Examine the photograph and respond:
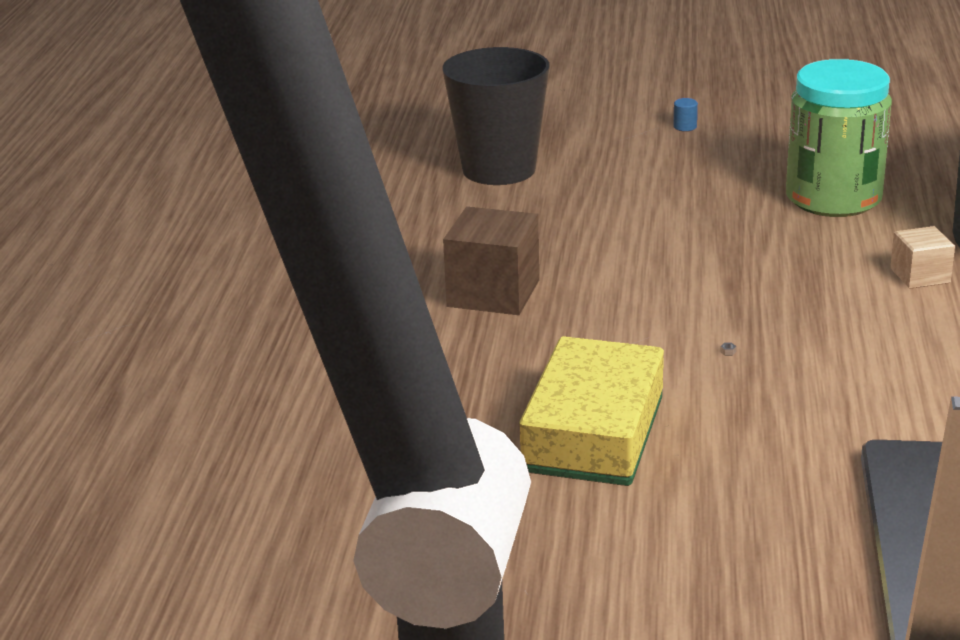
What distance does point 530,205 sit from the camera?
53.87 inches

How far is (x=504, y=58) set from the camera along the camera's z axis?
4.673 ft

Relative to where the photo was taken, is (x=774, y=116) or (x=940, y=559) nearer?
(x=940, y=559)

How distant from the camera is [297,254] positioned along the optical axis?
23.77 inches

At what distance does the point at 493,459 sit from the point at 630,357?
0.415m

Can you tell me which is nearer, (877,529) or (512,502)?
(512,502)

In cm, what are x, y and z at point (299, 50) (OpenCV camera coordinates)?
(-6.3, -9.3, 57.0)

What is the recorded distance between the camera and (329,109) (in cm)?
58.2

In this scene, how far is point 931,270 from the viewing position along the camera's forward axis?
47.89 inches

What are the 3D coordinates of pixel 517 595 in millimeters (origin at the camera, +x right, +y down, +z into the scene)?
(21, 155, 928)

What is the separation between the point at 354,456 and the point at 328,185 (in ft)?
1.596

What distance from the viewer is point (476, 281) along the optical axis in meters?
1.204

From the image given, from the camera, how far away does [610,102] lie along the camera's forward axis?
5.110 feet

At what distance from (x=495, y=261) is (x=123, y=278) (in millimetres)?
302

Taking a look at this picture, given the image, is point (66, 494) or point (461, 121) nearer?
point (66, 494)

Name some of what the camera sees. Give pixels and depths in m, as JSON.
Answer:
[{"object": "cube", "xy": [491, 260], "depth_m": 1.191}, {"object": "cup", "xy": [497, 111], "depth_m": 1.361}]

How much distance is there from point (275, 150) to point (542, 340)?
0.609 metres

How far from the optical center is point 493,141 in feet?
4.522
